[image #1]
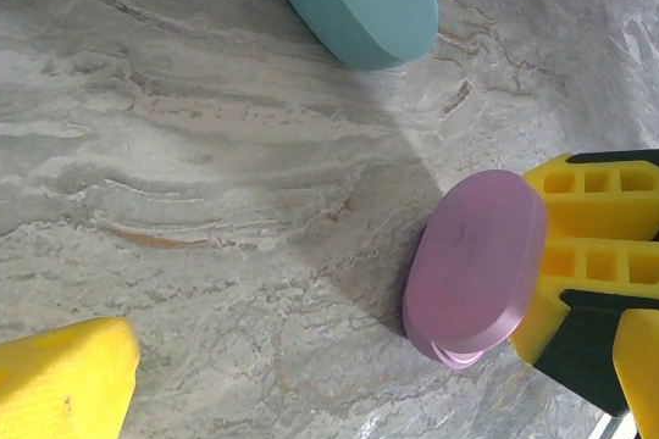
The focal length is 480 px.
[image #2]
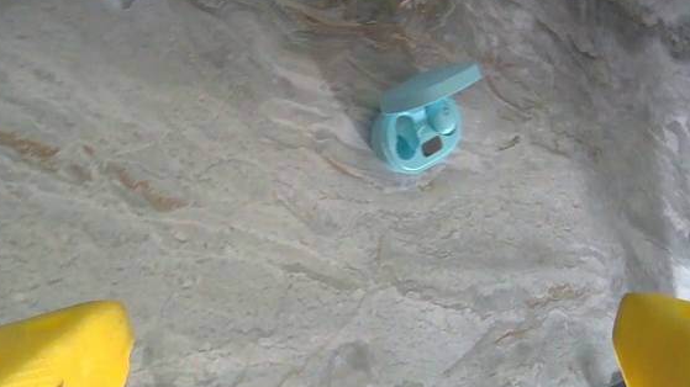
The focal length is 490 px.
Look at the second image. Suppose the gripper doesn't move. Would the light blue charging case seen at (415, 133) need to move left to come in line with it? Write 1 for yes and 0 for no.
1

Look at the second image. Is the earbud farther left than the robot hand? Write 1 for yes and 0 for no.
0

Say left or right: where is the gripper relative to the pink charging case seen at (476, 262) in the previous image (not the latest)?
left

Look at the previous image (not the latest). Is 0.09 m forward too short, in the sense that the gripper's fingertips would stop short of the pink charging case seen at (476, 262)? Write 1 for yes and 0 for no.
0

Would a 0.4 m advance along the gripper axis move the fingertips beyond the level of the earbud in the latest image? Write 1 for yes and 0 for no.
1

